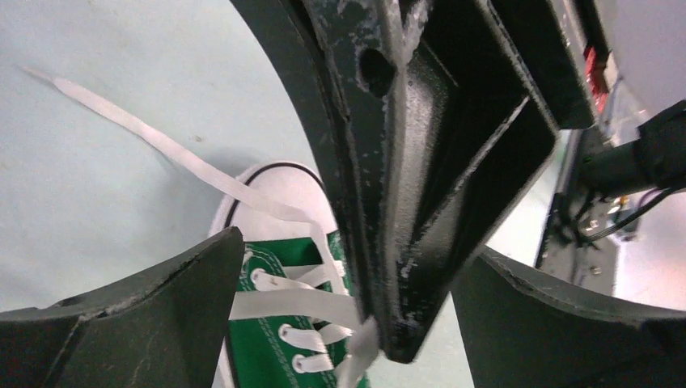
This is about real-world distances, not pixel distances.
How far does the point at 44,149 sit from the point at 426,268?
0.739 feet

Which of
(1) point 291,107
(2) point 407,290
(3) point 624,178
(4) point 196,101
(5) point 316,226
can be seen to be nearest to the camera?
(2) point 407,290

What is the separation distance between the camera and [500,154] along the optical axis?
0.339ft

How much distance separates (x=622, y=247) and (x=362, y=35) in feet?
1.798

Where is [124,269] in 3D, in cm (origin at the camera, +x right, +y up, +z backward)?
(-12.8, -4.3, -19.9)

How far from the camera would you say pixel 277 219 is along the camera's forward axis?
0.205 metres

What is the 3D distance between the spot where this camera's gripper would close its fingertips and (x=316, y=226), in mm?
66

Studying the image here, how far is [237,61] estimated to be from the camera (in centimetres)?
27.4

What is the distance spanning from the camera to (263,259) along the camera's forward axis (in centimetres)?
19.7

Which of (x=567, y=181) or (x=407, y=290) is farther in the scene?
(x=567, y=181)

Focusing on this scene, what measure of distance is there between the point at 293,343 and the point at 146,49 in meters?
0.221

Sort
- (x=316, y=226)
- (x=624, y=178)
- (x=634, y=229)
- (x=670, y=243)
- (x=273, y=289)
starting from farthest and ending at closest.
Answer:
1. (x=670, y=243)
2. (x=634, y=229)
3. (x=624, y=178)
4. (x=316, y=226)
5. (x=273, y=289)

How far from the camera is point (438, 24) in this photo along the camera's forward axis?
0.078 metres

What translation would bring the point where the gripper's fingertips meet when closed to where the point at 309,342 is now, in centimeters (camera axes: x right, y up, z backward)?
(-1.6, -5.8, -2.8)

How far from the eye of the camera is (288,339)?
0.601ft

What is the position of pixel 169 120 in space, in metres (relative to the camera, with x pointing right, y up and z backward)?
(-0.120, 0.051, -0.236)

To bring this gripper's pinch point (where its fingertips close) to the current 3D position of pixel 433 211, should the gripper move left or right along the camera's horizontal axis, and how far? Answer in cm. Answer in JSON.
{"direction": "right", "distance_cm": 2.5}

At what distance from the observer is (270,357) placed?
0.187 meters

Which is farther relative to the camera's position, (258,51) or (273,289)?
(258,51)

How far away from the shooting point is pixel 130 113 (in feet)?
0.740

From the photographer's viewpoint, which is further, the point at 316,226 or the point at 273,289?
the point at 316,226

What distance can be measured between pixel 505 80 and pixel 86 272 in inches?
8.75

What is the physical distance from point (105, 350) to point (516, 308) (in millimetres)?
90

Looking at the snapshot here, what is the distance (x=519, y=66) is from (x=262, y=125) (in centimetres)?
21.6

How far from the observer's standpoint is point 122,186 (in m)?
0.211

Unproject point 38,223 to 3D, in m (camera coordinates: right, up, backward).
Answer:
(-0.167, -0.016, -0.187)

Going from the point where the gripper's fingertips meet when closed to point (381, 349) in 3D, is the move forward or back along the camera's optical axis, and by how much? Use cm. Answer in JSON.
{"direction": "back", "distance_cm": 5.3}
